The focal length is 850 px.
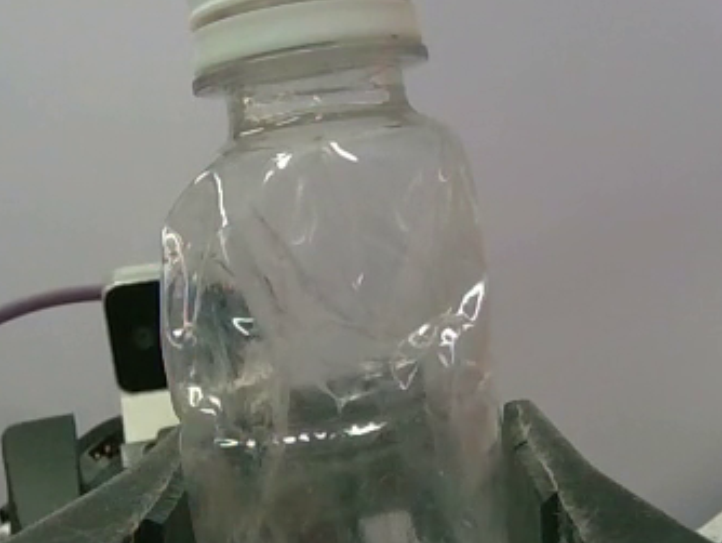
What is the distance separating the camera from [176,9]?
76.5cm

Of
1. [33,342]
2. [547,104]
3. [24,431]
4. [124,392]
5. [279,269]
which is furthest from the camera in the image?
[547,104]

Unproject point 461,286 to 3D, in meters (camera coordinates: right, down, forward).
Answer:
(0.013, 0.002, 0.109)

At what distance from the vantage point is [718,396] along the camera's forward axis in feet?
2.916

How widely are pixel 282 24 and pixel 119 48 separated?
0.699 meters

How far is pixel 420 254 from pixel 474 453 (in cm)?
2.7

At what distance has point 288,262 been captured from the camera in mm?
99

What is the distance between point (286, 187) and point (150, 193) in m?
0.687

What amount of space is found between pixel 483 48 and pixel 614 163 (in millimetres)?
180

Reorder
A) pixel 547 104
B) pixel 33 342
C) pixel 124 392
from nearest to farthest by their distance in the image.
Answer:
1. pixel 124 392
2. pixel 33 342
3. pixel 547 104

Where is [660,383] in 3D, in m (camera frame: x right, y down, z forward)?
(0.317, 0.119, 0.875)

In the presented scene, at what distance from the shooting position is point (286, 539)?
0.101 meters

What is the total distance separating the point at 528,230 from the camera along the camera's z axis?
2.769 feet

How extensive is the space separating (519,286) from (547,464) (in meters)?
0.749

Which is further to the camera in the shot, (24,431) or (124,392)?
(124,392)

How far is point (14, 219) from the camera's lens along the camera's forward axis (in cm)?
73.9

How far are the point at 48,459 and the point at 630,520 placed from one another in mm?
212

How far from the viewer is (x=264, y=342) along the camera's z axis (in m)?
0.100

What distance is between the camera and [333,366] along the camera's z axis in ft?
0.326

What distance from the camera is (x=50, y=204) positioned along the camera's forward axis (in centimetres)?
74.5

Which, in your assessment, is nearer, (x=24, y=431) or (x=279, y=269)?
(x=279, y=269)

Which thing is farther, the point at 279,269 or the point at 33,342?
the point at 33,342

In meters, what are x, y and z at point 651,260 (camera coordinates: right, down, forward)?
(0.305, -0.011, 0.872)
